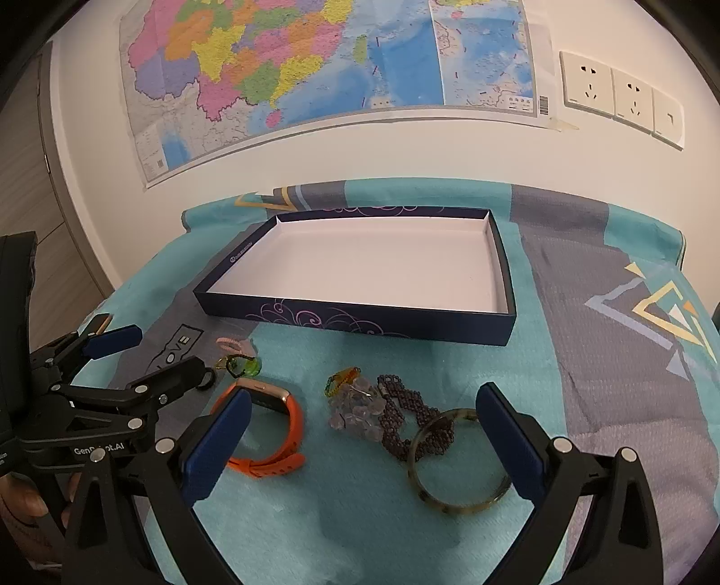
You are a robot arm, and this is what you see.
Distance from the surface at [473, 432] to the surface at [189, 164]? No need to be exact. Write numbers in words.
Six hundred ninety-eight millimetres.
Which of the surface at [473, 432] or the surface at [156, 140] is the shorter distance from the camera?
The surface at [473, 432].
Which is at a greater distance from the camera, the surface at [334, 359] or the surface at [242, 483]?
The surface at [334, 359].
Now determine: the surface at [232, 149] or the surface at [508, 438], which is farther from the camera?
The surface at [232, 149].
